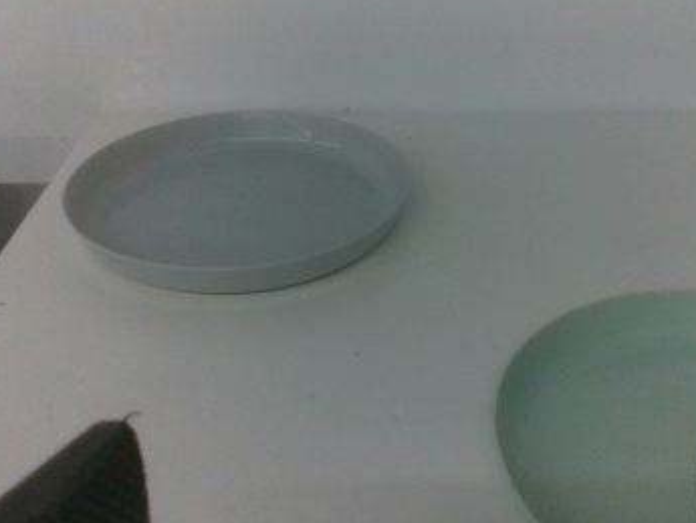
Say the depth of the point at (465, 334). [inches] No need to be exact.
16
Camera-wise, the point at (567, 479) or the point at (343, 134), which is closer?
point at (567, 479)
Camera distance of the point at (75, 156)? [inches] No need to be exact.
23
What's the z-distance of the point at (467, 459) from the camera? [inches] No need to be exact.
14
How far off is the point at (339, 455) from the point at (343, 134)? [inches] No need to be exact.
11
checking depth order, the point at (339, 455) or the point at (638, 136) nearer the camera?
point at (339, 455)
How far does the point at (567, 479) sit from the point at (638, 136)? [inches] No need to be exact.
13
